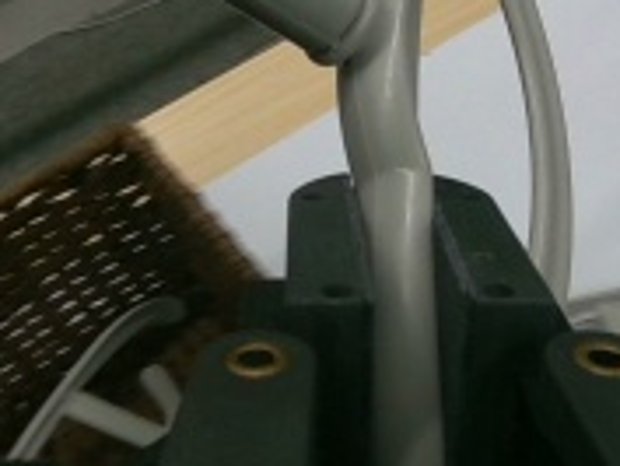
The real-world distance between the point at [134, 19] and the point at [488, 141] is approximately 1.302 m.
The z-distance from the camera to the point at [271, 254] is 0.405 m.
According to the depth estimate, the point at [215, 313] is 0.368 m from the camera.
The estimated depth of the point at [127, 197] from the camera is 0.327 m.
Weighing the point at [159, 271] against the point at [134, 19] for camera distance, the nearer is the point at [159, 271].
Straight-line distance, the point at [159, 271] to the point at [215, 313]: 0.034 m.
